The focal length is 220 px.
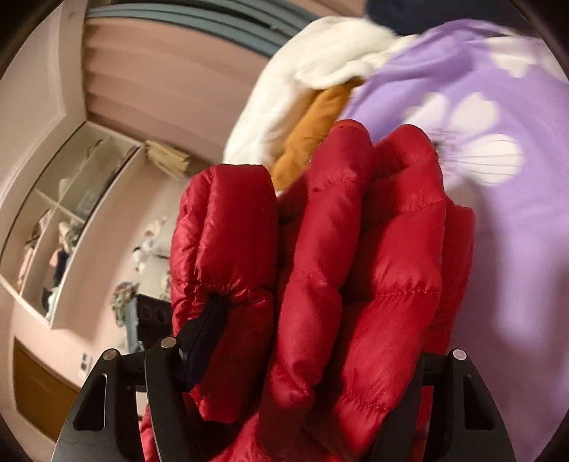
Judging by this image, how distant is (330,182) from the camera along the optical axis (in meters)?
0.084

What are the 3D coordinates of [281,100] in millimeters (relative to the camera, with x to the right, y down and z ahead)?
(-5, -281, 365)

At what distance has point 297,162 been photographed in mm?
426

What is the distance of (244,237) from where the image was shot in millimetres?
97

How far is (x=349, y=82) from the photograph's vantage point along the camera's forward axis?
0.272 metres

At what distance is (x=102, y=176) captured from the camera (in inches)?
47.97

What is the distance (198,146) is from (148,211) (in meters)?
0.642

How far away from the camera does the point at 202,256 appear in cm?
8.9

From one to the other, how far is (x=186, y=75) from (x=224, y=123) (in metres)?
0.443

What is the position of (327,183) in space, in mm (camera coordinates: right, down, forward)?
(18, -24, 85)

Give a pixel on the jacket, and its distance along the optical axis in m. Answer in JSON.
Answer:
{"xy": [341, 269], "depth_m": 0.076}

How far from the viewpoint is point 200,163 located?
1635mm

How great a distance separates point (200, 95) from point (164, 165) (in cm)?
70.6

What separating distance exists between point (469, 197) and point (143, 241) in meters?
1.733

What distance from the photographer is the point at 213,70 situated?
35.84 inches

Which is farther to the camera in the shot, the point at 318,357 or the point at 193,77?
the point at 193,77

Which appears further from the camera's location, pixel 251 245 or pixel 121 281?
pixel 121 281

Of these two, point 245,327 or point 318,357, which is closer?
point 318,357
